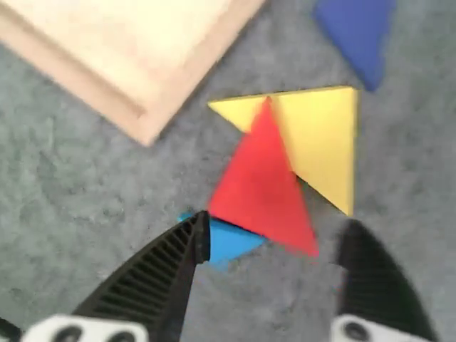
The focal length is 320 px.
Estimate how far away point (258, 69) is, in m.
0.157
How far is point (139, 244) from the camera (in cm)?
18.4
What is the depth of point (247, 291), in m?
0.201
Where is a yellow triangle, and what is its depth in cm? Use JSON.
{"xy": [320, 135], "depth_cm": 16.4}
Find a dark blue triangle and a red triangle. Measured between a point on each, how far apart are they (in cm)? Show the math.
Dark blue triangle: at (356, 25), depth ~ 14.8 cm
Red triangle: at (260, 186), depth ~ 16.6 cm
Difference across the image ~ 8.5 cm
Depth difference = 16.6 - 14.8 = 1.8 cm
Total distance = sqrt(difference across the image**2 + depth difference**2) = sqrt(8.5**2 + 1.8**2) = 8.7 cm
